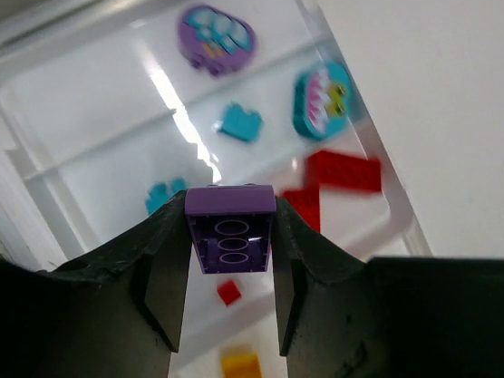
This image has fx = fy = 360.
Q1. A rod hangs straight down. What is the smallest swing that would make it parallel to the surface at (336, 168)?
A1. 75°

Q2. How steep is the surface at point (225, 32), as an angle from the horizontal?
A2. 2°

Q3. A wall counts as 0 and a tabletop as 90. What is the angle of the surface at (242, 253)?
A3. 44°

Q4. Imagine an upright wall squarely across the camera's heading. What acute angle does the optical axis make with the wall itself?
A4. 12°

